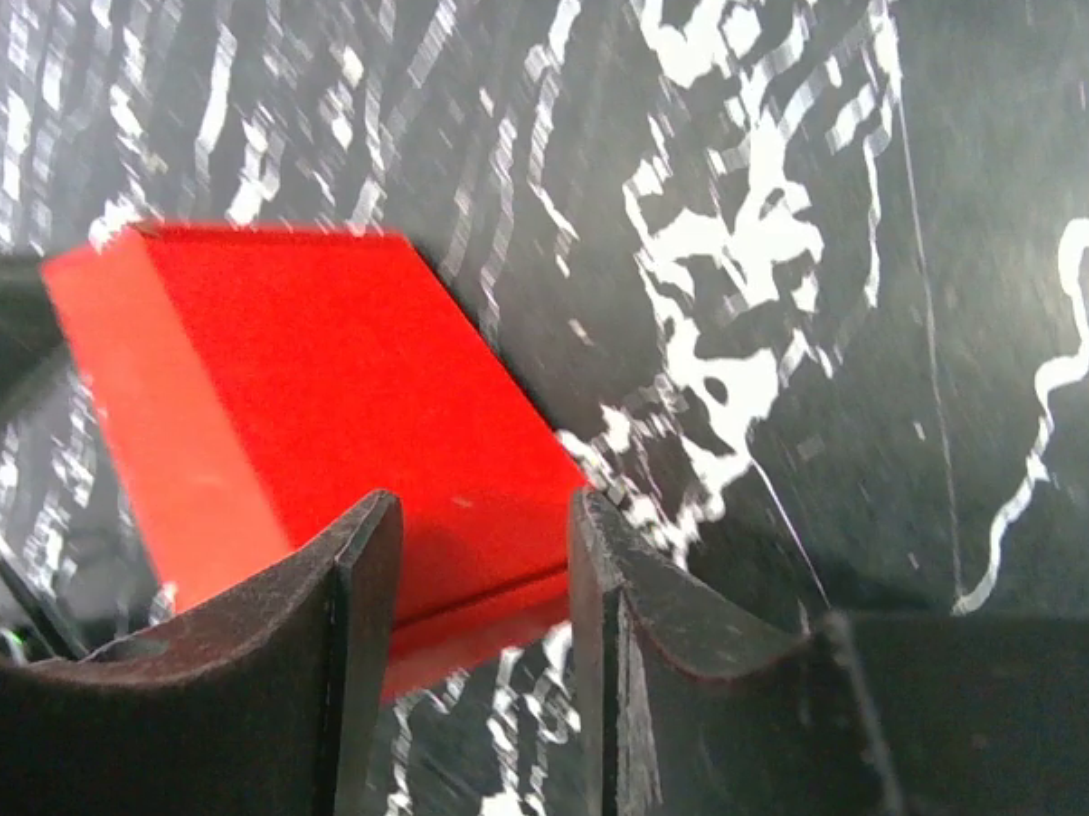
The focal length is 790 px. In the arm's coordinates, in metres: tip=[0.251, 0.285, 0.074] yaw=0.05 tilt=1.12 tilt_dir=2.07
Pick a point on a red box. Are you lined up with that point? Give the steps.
Red box: at (292, 371)
Where the gripper would land if lowered straight down: (645, 498)
Gap right in the picture: about -0.053 m
Gap up in the picture: about 0.030 m
Picture right, in the arm's axes = (cos(yaw), sin(yaw)) = (cos(0.05), sin(0.05)) = (0.999, 0.050)
Picture up, in the arm's axes = (-sin(yaw), cos(yaw)) = (-0.050, 0.999)
Move = gap right * picture right + gap up * picture up = -0.053 * (0.999, 0.050) + 0.030 * (-0.050, 0.999) = (-0.054, 0.027) m
Target = tip + move = (0.251, 0.285) + (-0.054, 0.027) = (0.197, 0.312) m
Distance to move = sqrt((-0.054)^2 + 0.027^2) = 0.060 m
Lined up (within 0.02 m)? 0.060 >= 0.02, so no
